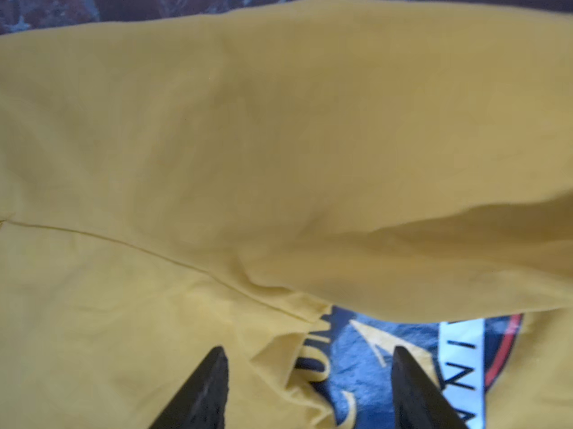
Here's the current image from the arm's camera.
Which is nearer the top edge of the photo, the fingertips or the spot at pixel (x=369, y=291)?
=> The spot at pixel (x=369, y=291) is closer to the top edge than the fingertips.
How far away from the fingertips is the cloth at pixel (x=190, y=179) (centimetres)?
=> Looks like 10 centimetres.
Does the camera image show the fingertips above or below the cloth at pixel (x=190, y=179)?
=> In the camera image, the fingertips are below the cloth at pixel (x=190, y=179).
